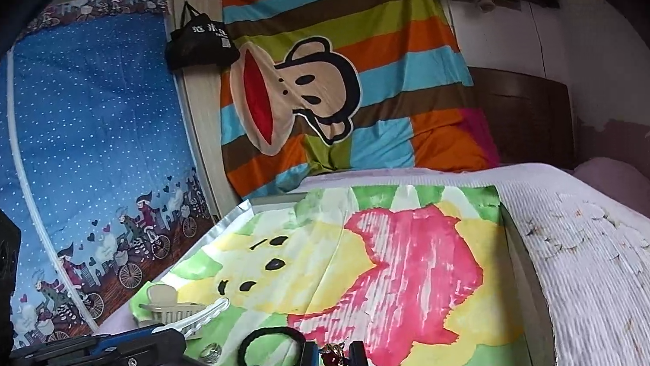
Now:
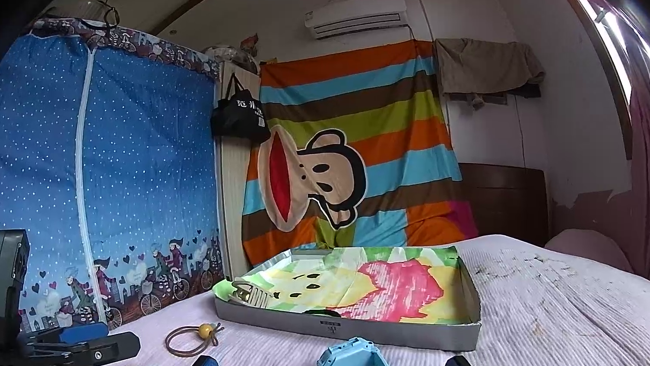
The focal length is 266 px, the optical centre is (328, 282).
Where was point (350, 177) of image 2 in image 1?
[340, 86]
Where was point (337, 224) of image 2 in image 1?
[330, 139]
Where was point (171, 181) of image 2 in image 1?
[126, 134]
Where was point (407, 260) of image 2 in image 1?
[421, 206]
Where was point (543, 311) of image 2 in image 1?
[632, 348]
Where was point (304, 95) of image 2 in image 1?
[275, 7]
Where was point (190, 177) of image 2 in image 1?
[149, 122]
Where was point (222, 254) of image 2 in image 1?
[204, 192]
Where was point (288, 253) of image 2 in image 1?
[247, 204]
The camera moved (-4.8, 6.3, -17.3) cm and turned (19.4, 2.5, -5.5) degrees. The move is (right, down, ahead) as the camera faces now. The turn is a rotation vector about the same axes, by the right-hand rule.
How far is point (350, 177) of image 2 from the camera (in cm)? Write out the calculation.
Match in image 1: (340, 86)
Lens distortion: too large to triangulate
Depth by eye ≈ 153.0 cm
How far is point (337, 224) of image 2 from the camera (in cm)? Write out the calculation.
Match in image 1: (330, 139)
Lens distortion: too large to triangulate
Depth by eye ≈ 147.5 cm
